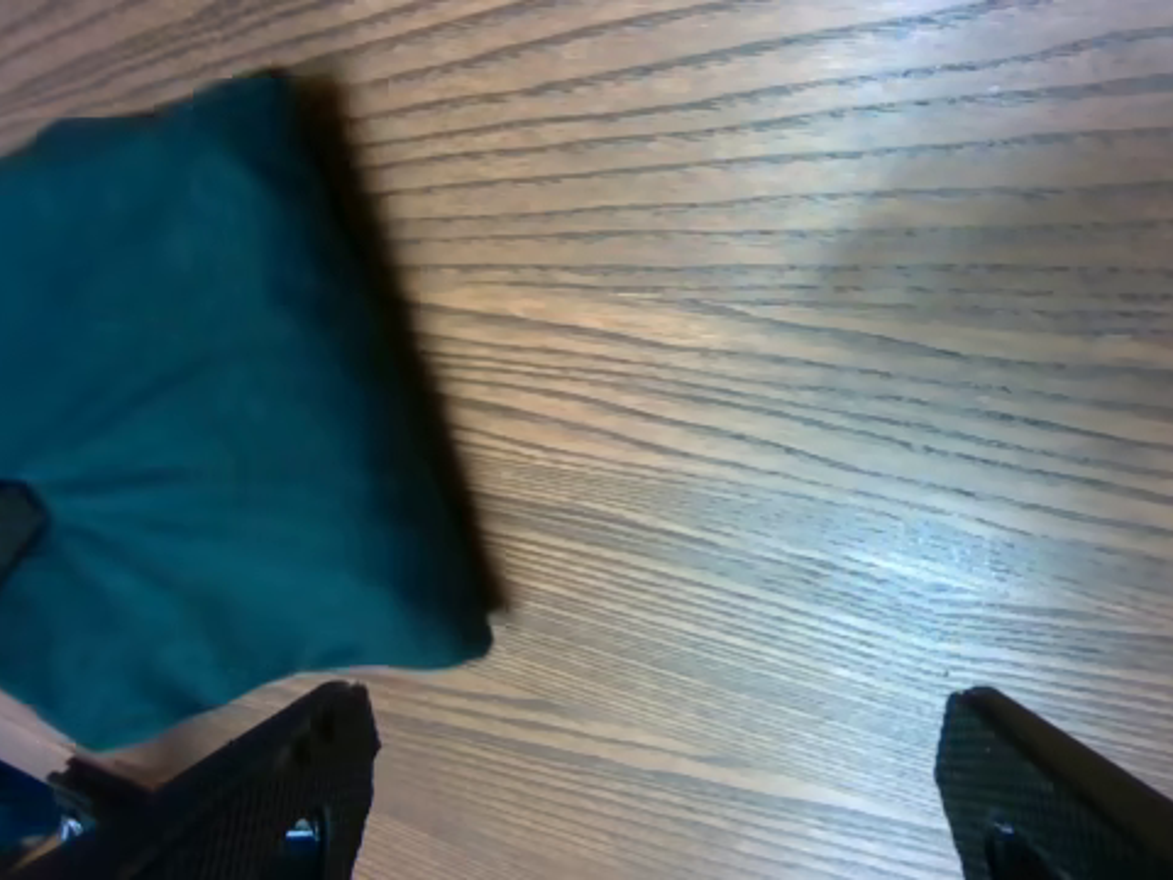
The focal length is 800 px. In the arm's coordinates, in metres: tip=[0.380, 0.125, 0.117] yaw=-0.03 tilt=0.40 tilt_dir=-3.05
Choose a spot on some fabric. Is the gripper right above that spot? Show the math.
Fabric: pixel (138, 363)
Spot straight below the gripper: (855, 364)
Offset right in the image ≈ -0.209 m
Offset up in the image ≈ -0.017 m
Image right, in the arm's axes = (cos(yaw), sin(yaw)) = (cos(-0.03), sin(-0.03)) = (1.000, -0.030)
Image up, in the arm's axes = (-sin(yaw), cos(yaw)) = (0.030, 1.000)
Move = offset right × image right + offset up × image up = -0.209 × (1.000, -0.030) + (-0.017) × (0.030, 1.000) = (-0.210, -0.011) m
Goal = tip + move = (0.380, 0.125) + (-0.210, -0.011) = (0.170, 0.114) m
Distance to move = √((-0.210)² + (-0.011)²) = 0.210 m
Lined up (within 0.02 m)? 0.210 ≥ 0.02, so no
